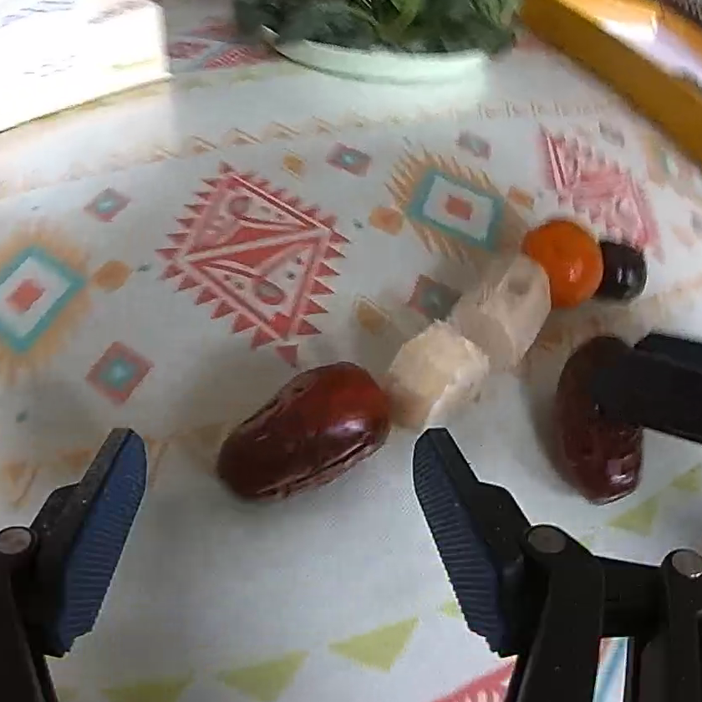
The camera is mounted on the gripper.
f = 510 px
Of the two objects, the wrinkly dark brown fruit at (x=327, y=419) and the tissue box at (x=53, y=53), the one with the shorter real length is the wrinkly dark brown fruit.
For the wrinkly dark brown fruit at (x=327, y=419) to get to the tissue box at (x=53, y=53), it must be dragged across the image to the left.
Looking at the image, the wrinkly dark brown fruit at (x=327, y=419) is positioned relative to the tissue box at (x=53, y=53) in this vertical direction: down.
